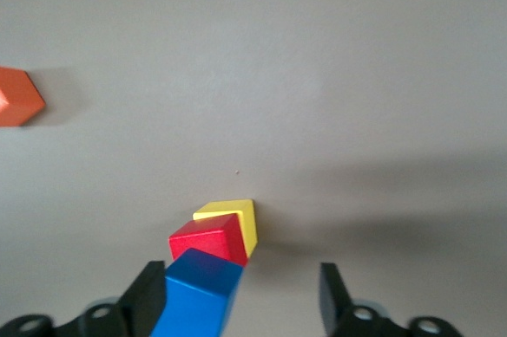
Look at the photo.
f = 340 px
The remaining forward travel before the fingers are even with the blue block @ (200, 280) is 4.3 cm.
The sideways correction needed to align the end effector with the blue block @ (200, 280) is 3.1 cm left.
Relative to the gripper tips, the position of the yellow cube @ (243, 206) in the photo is higher.
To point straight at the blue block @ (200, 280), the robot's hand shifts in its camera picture down.
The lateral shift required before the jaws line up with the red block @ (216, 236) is 2.8 cm left.
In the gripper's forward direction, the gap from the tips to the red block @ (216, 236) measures 9.4 cm.
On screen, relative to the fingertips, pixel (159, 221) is higher.
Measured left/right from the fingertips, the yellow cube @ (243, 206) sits 1.2 cm left.
